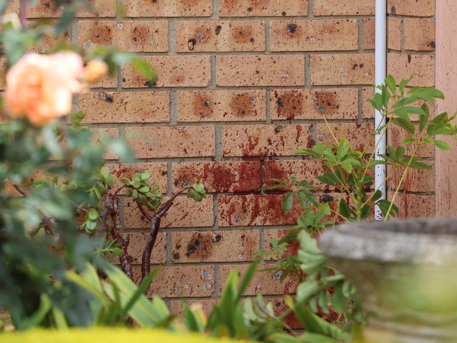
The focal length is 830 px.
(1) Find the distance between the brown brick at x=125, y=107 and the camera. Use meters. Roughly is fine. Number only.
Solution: 2.08
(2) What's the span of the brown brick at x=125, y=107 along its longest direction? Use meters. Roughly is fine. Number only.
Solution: 0.22
